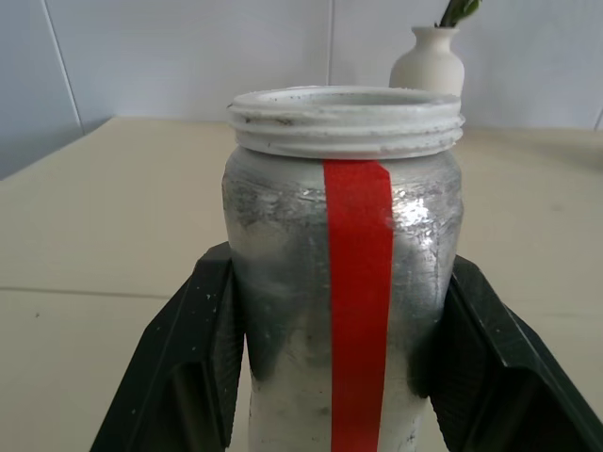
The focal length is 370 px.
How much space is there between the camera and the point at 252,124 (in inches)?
2.41

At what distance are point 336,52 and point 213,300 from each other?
22.98 inches

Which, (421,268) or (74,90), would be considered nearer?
(421,268)

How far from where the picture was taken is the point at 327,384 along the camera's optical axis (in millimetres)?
69

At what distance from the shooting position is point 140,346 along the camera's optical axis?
62mm

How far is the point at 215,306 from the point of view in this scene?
0.066 metres

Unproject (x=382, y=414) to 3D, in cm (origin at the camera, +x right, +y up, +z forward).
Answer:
(1.6, -3.8, 7.3)

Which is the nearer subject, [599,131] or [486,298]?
[486,298]

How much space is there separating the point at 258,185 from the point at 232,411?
1.77 inches

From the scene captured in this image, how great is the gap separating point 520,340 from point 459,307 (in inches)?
0.42

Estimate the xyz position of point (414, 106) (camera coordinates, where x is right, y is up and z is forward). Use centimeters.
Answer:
(1.8, 1.9, 5.8)

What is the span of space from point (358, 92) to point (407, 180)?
0.120 ft

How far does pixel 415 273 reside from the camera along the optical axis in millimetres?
62

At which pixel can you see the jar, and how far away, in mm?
[282,264], 63 mm

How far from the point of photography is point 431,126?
60 mm

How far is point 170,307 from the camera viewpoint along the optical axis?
2.62 inches

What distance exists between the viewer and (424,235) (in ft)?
0.200
